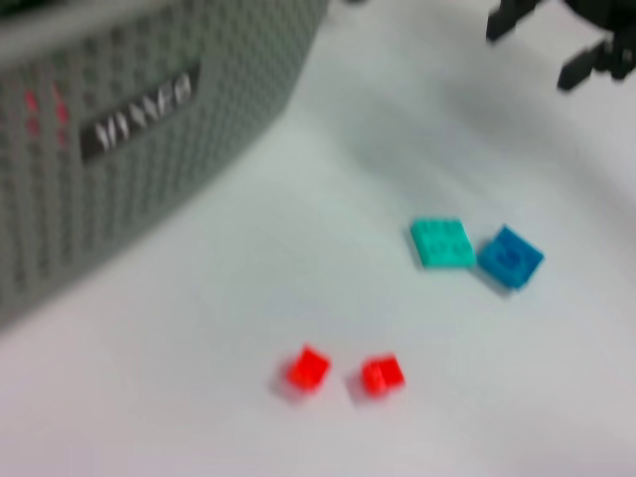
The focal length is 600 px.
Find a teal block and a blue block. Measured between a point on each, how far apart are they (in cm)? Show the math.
Teal block: at (440, 238), depth ≈ 35.7 cm
Blue block: at (509, 257), depth ≈ 36.6 cm
Offset in the image plane ≈ 4.4 cm
Depth offset = 36.6 − 35.7 = 0.9 cm
Total distance = √(offset in the image plane² + depth offset²) = √(4.4² + 0.9²) = 4.5 cm
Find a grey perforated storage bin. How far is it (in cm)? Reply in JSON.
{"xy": [131, 96], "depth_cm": 20.6}
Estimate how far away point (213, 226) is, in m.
0.325
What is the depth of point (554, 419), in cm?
31.9
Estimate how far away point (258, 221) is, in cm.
33.6
